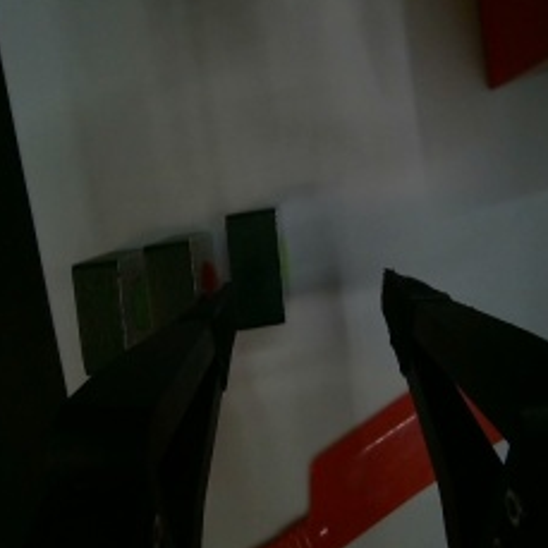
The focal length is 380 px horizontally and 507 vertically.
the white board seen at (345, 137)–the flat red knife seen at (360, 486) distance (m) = 0.139
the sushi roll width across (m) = 0.021
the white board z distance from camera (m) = 0.187
